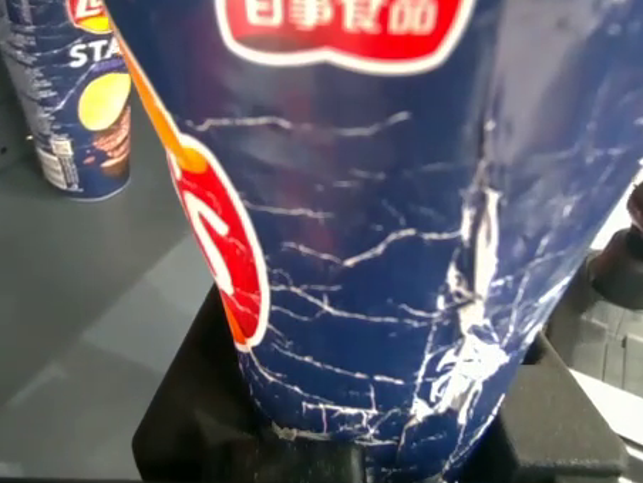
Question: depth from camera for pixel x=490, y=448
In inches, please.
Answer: 2.9 in

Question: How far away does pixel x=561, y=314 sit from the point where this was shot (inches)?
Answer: 19.5 in

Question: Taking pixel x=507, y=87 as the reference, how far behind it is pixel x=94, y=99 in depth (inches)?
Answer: 10.6 in

